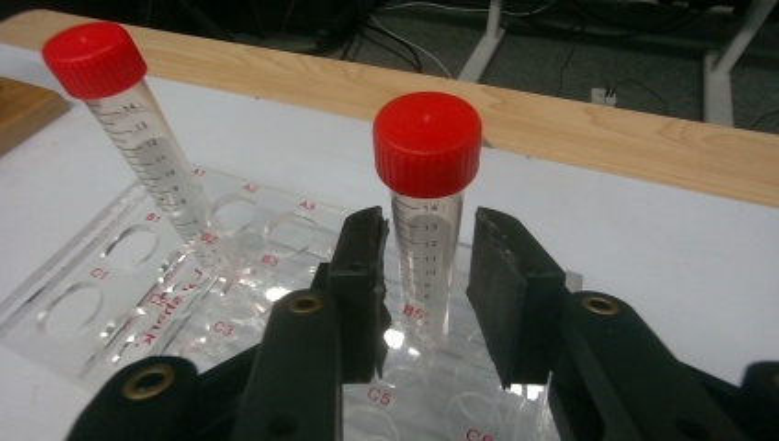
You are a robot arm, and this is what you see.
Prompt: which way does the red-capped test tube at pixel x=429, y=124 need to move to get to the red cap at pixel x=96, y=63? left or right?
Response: left

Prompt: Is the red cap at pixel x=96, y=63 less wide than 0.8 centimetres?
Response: no

